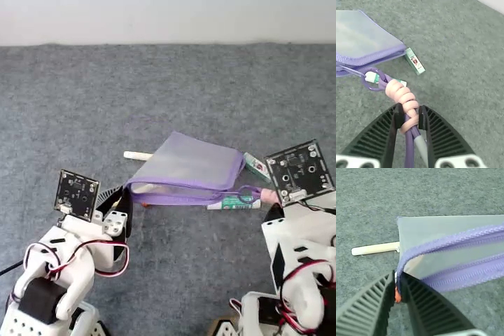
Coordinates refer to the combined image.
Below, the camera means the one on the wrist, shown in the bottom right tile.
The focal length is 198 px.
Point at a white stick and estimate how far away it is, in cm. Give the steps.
Pixel: (375, 248)
Endpoints: (351, 250), (399, 247)
Size in pixels = √((399 − 351)² + (250 − 247)²) = 48 px
Physical size ≈ 6.8 cm
Depth = focal length × physical size / size in pixels = 198 × 6.8 / 48 = 28.0 cm
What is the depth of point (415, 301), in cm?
10.4
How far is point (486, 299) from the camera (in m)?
0.263
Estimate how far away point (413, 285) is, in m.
0.119
